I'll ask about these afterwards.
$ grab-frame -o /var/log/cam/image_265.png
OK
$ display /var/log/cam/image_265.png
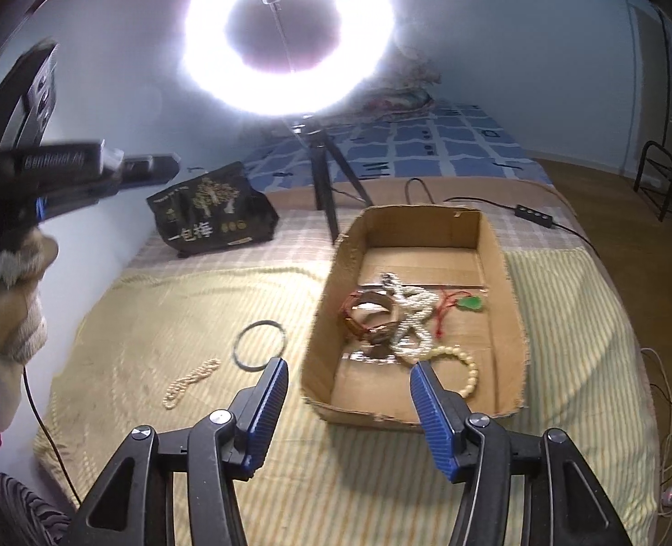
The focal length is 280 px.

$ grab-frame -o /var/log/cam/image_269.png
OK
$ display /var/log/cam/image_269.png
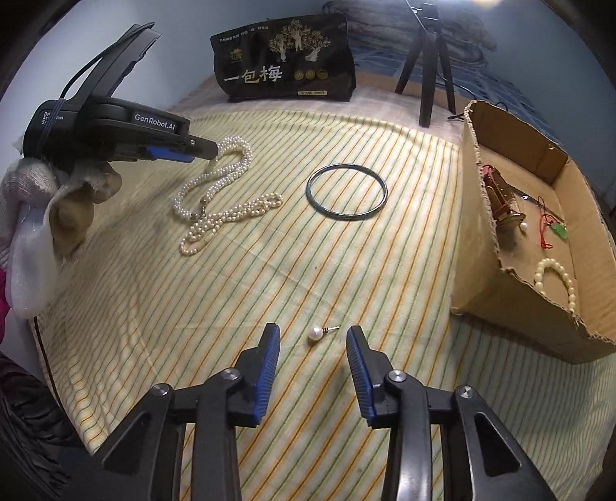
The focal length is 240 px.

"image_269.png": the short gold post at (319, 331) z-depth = 14 cm
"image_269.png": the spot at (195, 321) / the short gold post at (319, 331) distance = 9 cm
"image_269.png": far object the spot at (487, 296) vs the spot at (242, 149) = The spot at (242, 149)
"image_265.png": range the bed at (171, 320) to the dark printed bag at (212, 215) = 20 cm
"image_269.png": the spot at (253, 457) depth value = 10 cm
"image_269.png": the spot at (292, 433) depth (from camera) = 11 cm
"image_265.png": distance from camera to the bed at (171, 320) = 38 cm
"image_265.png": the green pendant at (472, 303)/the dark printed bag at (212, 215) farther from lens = The dark printed bag
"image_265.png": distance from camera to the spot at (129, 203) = 57 cm
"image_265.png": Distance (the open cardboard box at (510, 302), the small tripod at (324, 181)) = 30 cm
